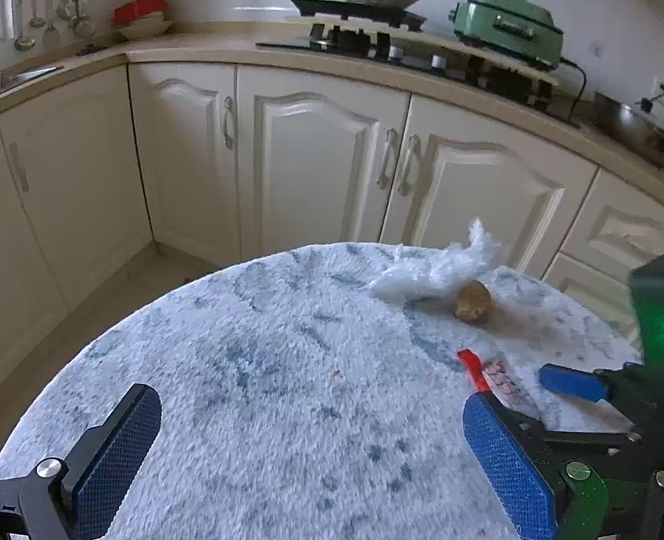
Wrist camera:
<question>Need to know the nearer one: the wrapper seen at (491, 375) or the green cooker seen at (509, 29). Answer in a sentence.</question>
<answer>Between the wrapper seen at (491, 375) and the green cooker seen at (509, 29), the one closer to the camera is the wrapper.</answer>
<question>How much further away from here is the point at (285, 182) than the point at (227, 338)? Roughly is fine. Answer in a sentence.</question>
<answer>The depth offset of the point at (285, 182) relative to the point at (227, 338) is 659 mm.</answer>
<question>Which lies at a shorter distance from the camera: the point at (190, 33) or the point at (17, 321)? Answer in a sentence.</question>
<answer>Of the two, the point at (190, 33) and the point at (17, 321), the one nearest the camera is the point at (17, 321).</answer>
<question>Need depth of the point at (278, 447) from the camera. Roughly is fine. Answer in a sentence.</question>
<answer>The point at (278, 447) is at a depth of 183 mm.</answer>
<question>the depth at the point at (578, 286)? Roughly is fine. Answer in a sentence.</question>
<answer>The estimated depth of the point at (578, 286) from the camera is 734 mm.</answer>
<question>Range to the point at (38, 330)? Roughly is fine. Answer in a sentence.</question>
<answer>From the lens, the point at (38, 330) is about 840 mm away.</answer>
